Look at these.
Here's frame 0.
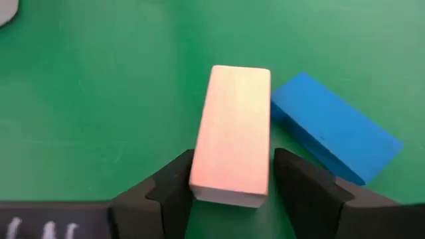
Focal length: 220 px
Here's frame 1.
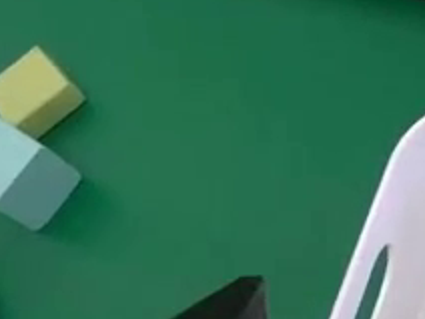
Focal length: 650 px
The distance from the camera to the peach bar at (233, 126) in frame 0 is 0.089 meters.
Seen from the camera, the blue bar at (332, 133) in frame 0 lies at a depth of 0.100 meters.
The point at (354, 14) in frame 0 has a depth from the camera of 0.166 meters.
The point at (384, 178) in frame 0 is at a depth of 0.103 meters.
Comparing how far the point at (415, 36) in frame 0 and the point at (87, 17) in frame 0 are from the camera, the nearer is the point at (415, 36) in frame 0.
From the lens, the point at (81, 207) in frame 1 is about 0.286 meters away.
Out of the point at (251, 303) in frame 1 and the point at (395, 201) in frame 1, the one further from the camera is the point at (395, 201) in frame 1.
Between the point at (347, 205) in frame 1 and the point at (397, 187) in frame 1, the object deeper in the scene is the point at (347, 205) in frame 1.
